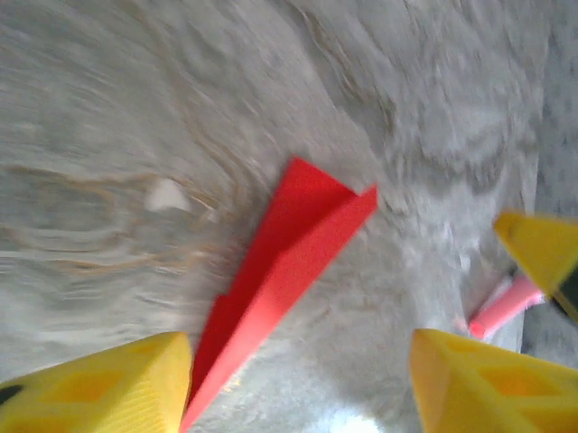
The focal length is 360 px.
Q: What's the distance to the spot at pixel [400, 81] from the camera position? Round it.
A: 30 centimetres
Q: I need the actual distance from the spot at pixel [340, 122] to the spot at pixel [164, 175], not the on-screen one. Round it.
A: 14 centimetres
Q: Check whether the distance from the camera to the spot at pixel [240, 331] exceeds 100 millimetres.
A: yes
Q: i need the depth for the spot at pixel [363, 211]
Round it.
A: 25 centimetres
